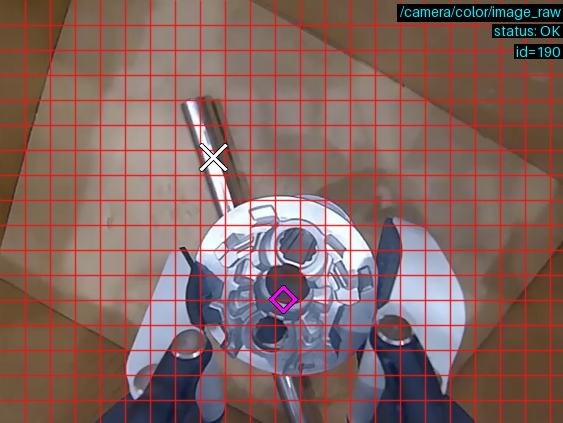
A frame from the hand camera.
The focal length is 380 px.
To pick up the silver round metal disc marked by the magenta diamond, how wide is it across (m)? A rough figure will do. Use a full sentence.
The breadth of the silver round metal disc marked by the magenta diamond is about 0.05 m.

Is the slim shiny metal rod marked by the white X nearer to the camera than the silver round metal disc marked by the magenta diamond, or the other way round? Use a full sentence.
Depth-wise, of the silver round metal disc marked by the magenta diamond and the slim shiny metal rod marked by the white X, the nearer is the silver round metal disc.

